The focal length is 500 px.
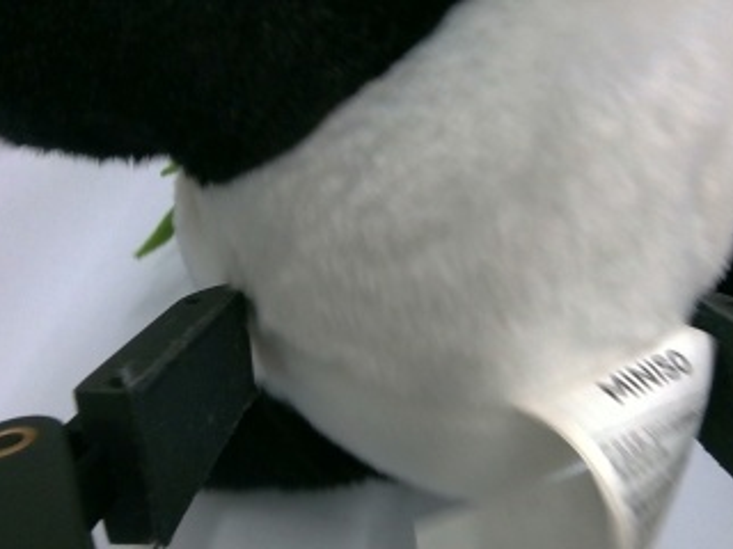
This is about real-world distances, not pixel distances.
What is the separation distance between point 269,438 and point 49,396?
75 mm

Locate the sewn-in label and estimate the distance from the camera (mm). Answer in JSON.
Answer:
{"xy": [635, 440], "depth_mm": 66}

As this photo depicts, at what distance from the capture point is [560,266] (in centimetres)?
7.1

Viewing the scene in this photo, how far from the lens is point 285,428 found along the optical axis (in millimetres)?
157

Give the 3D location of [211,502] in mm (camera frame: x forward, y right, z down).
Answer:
(148, -44, 66)

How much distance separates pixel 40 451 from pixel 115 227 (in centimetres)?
17.3

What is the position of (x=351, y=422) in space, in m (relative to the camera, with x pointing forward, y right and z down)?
(0.088, -0.002, 0.026)

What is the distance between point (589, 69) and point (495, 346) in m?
0.046

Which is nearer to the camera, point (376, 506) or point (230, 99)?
point (230, 99)

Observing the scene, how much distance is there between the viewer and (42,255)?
0.206m

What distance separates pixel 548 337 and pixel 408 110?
0.136 feet

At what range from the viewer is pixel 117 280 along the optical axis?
0.198 meters

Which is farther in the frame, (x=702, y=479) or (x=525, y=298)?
(x=702, y=479)

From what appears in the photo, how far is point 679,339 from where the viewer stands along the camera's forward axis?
0.075 m

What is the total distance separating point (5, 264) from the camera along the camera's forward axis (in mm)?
204

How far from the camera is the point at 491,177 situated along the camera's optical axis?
7.8cm

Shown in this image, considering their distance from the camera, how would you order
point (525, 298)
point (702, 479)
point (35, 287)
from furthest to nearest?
point (35, 287) → point (702, 479) → point (525, 298)

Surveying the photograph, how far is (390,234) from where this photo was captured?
0.272 ft
